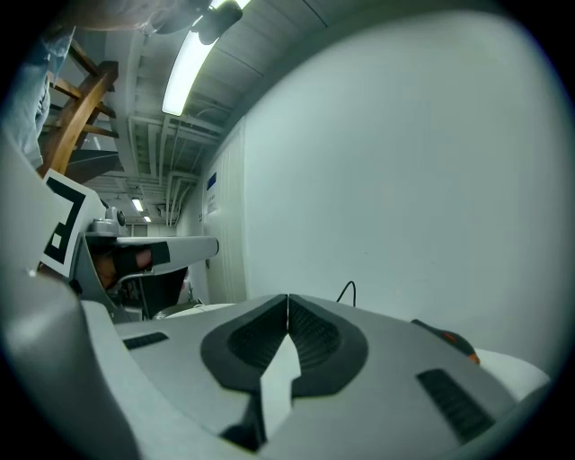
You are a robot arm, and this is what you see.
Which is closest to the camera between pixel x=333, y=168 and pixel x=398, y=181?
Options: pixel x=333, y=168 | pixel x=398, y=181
pixel x=398, y=181
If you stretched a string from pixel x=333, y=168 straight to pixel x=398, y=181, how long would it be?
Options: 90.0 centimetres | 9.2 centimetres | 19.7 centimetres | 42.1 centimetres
19.7 centimetres
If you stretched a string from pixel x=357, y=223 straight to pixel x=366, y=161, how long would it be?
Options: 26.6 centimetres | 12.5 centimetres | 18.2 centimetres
18.2 centimetres
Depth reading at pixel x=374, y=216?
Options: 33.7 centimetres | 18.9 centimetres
33.7 centimetres
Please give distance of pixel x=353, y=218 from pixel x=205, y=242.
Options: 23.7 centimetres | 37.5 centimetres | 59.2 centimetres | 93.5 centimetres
37.5 centimetres
